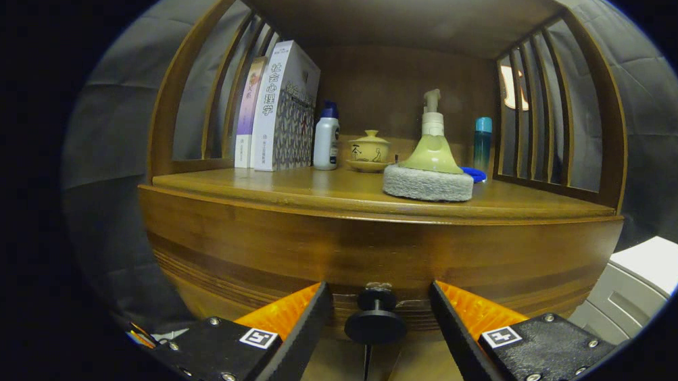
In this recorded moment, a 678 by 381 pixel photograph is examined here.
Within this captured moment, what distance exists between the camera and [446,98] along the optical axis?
417 mm

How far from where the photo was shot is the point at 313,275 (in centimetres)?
15.0

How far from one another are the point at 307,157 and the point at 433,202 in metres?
0.331

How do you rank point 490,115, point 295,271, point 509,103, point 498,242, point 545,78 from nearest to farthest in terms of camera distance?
point 498,242 → point 295,271 → point 545,78 → point 509,103 → point 490,115

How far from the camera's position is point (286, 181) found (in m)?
0.220

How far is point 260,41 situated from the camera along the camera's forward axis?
0.314m

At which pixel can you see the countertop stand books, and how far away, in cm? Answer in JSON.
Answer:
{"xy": [276, 109], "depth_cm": 29.4}

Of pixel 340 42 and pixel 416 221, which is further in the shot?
pixel 340 42

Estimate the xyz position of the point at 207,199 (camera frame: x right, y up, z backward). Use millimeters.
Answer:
(-111, -8, -162)

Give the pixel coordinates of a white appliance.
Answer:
(644, 277)

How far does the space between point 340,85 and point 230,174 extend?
13.92 inches

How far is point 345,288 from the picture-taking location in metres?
0.147

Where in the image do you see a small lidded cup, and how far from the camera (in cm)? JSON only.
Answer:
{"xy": [368, 150], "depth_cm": 35.7}

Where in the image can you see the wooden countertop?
[306,186]

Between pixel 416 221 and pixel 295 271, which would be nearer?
pixel 416 221

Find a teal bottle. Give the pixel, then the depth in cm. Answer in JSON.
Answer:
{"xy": [482, 142], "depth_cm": 34.1}

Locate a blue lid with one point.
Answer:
(475, 174)

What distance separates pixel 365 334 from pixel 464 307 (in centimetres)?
6.1

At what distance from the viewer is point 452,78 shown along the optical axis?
0.403 metres

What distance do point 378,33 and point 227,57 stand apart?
1.068 feet

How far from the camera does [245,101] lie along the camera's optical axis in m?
0.332

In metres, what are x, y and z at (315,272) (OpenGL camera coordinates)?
(-0.019, -0.067, -0.150)

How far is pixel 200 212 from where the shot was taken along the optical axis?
0.165 m
